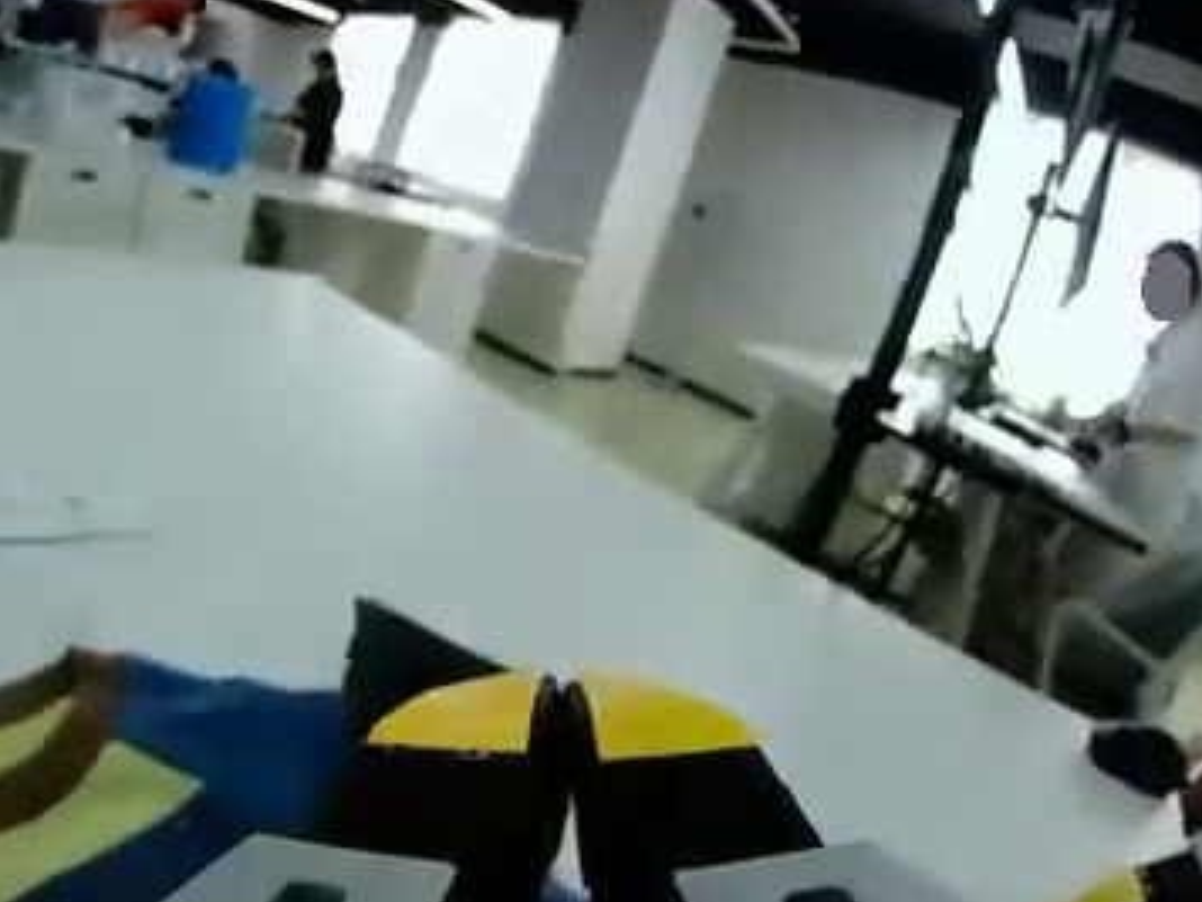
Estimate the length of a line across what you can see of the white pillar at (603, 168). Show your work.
True size ≈ 100.8 cm
Edge pixels: (531, 144), (677, 194)
Size in the image = √((677 - 531)² + (194 - 144)²) = 154 px
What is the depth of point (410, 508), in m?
0.446
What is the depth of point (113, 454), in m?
0.363
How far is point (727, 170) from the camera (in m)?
4.912
